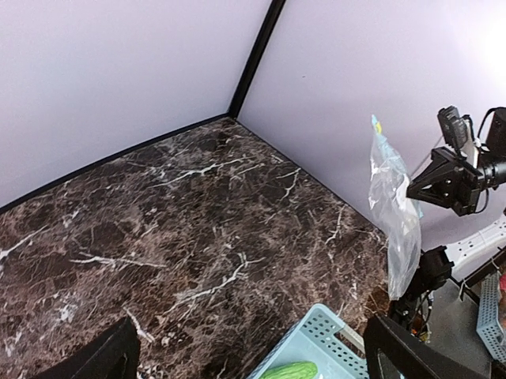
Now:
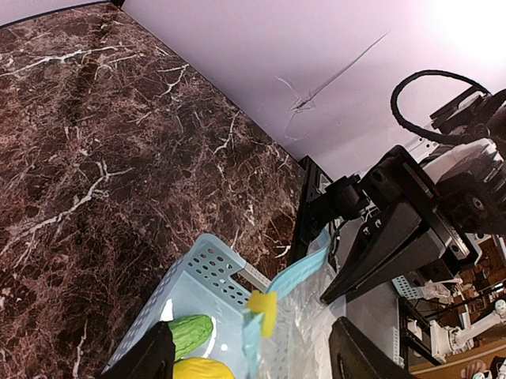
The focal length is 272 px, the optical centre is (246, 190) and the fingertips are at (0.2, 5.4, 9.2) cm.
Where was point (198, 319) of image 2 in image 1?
[307, 363]
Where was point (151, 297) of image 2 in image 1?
[274, 347]
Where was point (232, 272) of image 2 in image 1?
[334, 331]
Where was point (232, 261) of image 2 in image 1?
[336, 323]
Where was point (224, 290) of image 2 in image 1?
[329, 345]
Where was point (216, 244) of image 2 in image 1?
[324, 310]
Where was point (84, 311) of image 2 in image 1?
[225, 352]
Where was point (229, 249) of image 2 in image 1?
[334, 316]
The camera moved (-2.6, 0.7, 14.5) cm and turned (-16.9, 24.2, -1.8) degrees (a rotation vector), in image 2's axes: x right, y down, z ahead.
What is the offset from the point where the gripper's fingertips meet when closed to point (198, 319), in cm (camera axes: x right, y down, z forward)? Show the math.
Match in image 1: (307, 363)
Lens distortion: too large to triangulate
Depth ~ 28.6 cm
Right of the camera ~ -5.4 cm
Down from the camera ~ 14.8 cm
From the fingertips = (right, down, depth) - fingertips = (-5.4, 14.8, 28.6) - (0.2, 5.4, 9.2) = (-5.6, 9.4, 19.4) cm
Between the fingers? no
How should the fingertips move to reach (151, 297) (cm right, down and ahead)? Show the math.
Match in image 1: (274, 347)
Lens distortion: too large to triangulate
Depth ~ 28.4 cm
Right of the camera ~ -10.9 cm
Down from the camera ~ 12.3 cm
From the fingertips = (right, down, depth) - fingertips = (-10.9, 12.3, 28.4) - (0.2, 5.4, 9.2) = (-11.1, 6.9, 19.2) cm
Between the fingers? no
